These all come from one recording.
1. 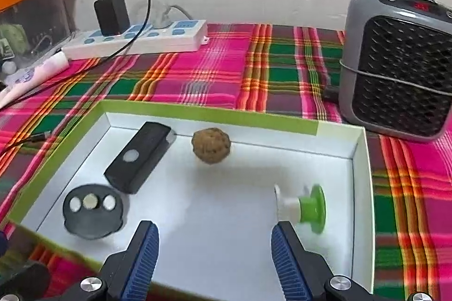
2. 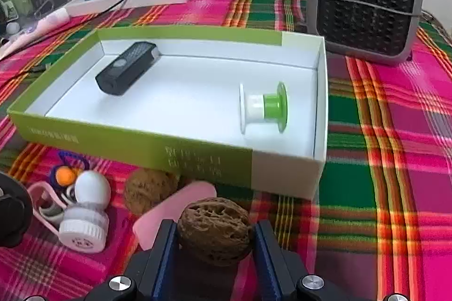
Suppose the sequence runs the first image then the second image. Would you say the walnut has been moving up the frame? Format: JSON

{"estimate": "no"}

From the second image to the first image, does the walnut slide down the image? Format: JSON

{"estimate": "no"}

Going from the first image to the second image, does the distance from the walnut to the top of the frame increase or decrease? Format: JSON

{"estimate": "increase"}

